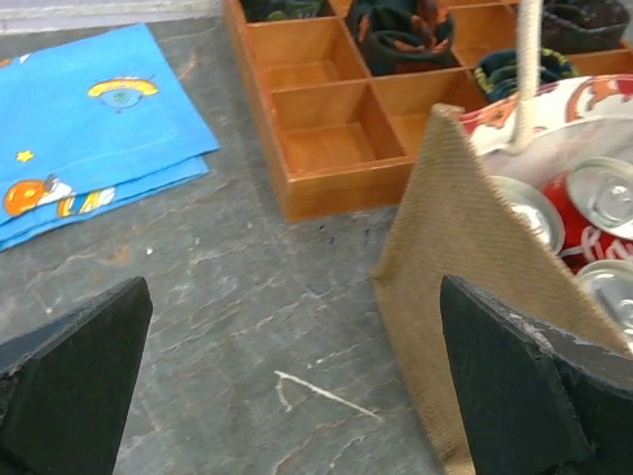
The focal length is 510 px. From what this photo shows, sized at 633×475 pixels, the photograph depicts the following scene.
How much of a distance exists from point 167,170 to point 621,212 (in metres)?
0.29

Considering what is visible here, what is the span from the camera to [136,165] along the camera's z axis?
0.38 m

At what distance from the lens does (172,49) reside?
460 mm

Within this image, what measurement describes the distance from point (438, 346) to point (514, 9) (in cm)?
35.5

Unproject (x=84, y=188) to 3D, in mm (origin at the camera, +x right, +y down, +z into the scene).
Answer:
(-166, -35, 355)

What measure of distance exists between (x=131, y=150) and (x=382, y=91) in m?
0.20

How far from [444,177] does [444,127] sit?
2.4 centimetres

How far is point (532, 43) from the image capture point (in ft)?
0.74

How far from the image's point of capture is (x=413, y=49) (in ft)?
1.36

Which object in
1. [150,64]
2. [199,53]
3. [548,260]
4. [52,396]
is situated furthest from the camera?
[199,53]

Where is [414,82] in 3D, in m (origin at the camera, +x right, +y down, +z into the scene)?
(0.079, -0.125, 0.404)

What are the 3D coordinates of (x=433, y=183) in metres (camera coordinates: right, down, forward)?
(0.057, -0.027, 0.249)

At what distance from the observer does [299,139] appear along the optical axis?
0.41 metres

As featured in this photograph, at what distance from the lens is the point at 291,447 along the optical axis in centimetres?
28.5

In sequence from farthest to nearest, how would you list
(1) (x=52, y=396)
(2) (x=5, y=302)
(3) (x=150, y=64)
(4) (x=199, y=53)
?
(4) (x=199, y=53) > (3) (x=150, y=64) > (2) (x=5, y=302) > (1) (x=52, y=396)

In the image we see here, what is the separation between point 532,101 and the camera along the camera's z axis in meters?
0.24

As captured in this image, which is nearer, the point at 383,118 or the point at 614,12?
the point at 383,118

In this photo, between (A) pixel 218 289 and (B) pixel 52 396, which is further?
(A) pixel 218 289

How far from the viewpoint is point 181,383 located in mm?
297

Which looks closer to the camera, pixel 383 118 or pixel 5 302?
pixel 5 302

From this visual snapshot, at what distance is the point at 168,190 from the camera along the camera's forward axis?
14.65 inches

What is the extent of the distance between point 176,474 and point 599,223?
25.2cm

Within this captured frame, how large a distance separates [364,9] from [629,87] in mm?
234
